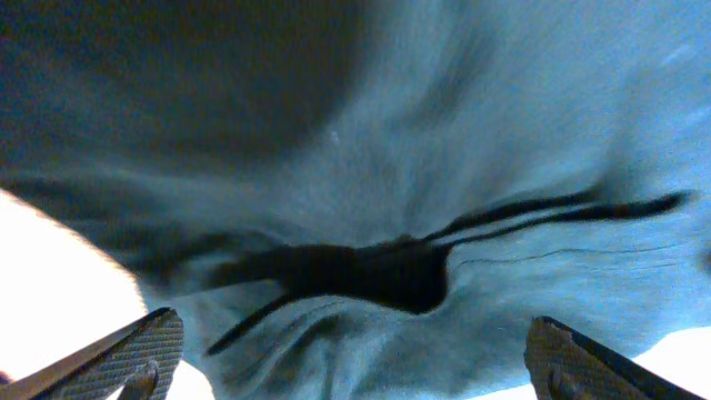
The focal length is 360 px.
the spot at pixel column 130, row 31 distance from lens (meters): 0.099
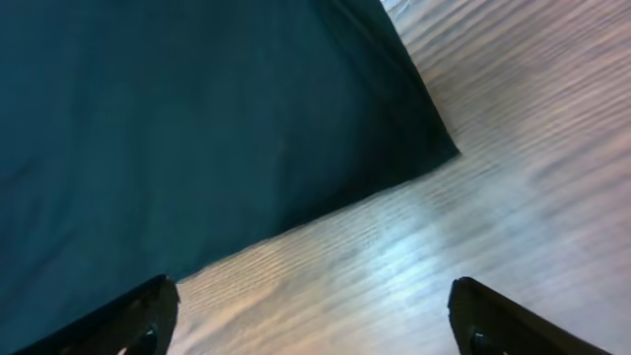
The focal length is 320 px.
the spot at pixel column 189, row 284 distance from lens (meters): 0.220
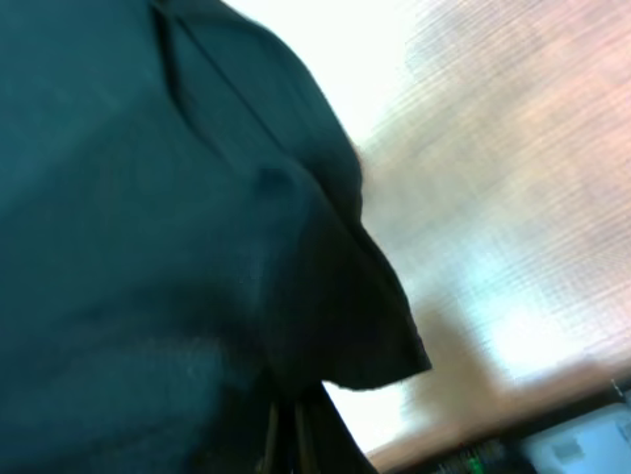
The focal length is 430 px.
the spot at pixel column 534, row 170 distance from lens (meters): 0.260
